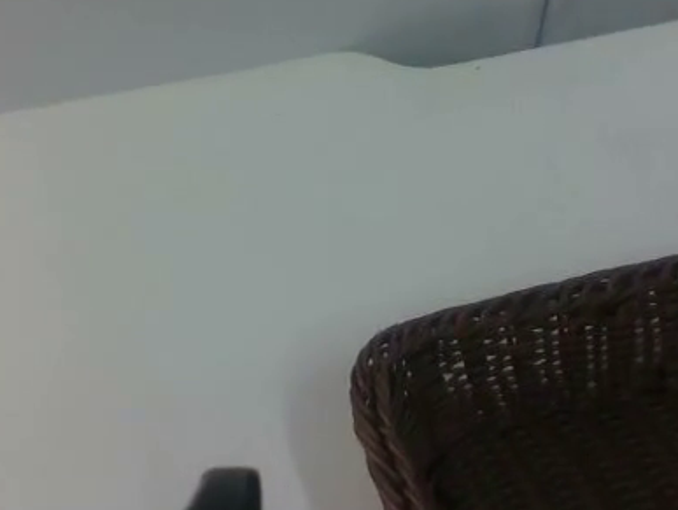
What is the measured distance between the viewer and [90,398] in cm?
51.9

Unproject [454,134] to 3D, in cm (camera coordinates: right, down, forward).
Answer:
(6.7, -7.0, 62.4)

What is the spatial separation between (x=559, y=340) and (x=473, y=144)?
0.17 meters

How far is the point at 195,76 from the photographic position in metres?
0.65

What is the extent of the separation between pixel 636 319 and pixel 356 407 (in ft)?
0.45

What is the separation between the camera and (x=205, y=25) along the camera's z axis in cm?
61.6

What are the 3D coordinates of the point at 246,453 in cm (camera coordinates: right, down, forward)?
(-4.3, 9.3, 50.2)

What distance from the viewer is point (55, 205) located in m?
0.59

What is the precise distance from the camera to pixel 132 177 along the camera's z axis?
23.72 inches

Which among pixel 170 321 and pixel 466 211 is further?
pixel 466 211

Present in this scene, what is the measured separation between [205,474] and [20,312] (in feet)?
0.44

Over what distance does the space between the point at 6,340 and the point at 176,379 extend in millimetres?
90

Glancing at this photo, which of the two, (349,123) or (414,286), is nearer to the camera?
(414,286)

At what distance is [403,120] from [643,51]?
6.20 inches

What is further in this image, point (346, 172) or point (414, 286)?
point (346, 172)

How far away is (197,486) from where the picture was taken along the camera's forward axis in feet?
1.61

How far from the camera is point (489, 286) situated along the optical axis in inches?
22.01

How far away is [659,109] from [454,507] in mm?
288

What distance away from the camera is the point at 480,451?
1.602ft

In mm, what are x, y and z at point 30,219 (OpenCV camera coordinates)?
(-169, -19, 584)

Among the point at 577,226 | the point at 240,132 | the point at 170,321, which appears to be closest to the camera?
the point at 170,321

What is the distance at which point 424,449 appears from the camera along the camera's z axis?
48.2cm

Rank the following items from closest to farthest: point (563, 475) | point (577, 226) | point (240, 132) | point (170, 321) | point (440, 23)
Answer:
point (563, 475) → point (170, 321) → point (577, 226) → point (240, 132) → point (440, 23)
